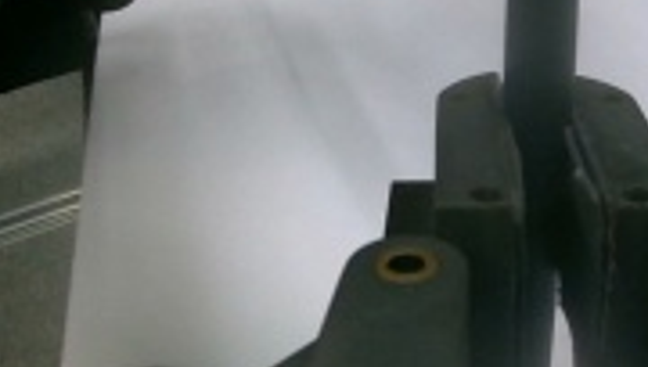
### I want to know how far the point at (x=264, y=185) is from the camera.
31.8 cm

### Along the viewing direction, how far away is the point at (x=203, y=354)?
26.3 cm

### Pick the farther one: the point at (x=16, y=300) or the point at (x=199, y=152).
the point at (x=16, y=300)

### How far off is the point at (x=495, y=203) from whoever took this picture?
7.5 cm

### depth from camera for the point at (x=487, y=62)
34.2 cm

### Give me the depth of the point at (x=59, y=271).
140.3 cm

